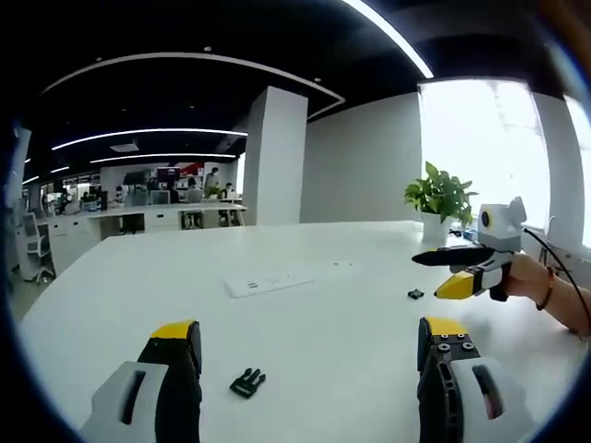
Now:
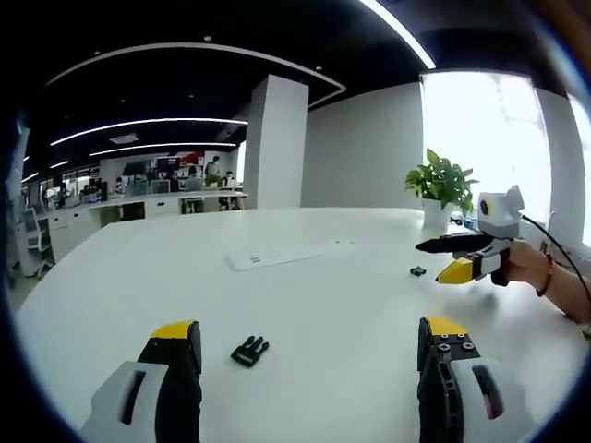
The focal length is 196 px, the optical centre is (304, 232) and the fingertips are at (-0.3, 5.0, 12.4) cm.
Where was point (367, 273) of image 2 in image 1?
[365, 297]
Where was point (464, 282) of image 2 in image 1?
[463, 298]
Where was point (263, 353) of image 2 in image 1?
[260, 385]
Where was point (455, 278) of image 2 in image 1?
[455, 293]
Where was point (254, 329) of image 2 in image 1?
[251, 360]
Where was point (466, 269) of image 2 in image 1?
[467, 283]
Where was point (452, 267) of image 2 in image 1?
[450, 281]
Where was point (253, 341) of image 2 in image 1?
[250, 373]
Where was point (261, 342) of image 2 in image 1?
[258, 375]
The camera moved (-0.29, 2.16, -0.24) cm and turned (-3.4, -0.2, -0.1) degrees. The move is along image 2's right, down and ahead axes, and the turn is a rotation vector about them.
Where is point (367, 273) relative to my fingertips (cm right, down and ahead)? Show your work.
In image 1: (365, 297)
Lens distortion: too large to triangulate
Estimated depth ≈ 29.8 cm
Right of the camera ≈ 10.2 cm
Down from the camera ≈ 6.6 cm
Offset = (right, down, depth) − fingertips = (10.2, 6.6, 29.8) − (-0.3, 5.0, 12.4) = (10.5, 1.6, 17.4) cm
Between the fingers? no
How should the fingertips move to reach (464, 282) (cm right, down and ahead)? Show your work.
In image 1: (463, 298)
Lens distortion: too large to triangulate
Estimated depth ≈ 16.9 cm
Right of the camera ≈ 18.9 cm
Down from the camera ≈ 6.0 cm
Offset = (right, down, depth) − fingertips = (18.9, 6.0, 16.9) − (-0.3, 5.0, 12.4) = (19.2, 1.0, 4.5) cm
Between the fingers? no
